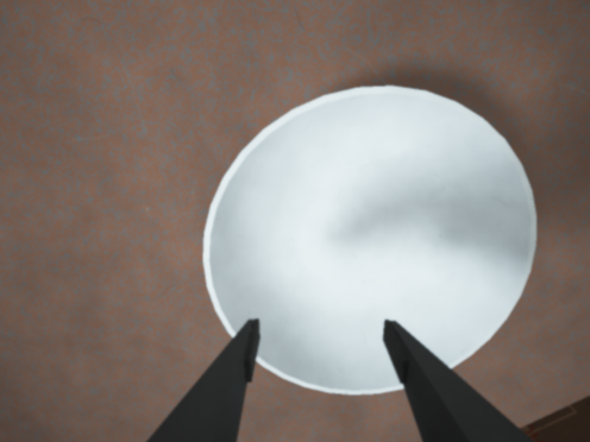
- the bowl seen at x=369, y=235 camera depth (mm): 197
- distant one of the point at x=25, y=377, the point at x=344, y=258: point at x=25, y=377
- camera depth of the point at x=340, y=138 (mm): 165
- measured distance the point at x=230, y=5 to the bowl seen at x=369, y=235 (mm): 161
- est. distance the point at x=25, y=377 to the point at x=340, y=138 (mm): 308
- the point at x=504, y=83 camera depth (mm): 174
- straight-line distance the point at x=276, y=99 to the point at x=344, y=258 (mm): 114
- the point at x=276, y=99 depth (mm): 175
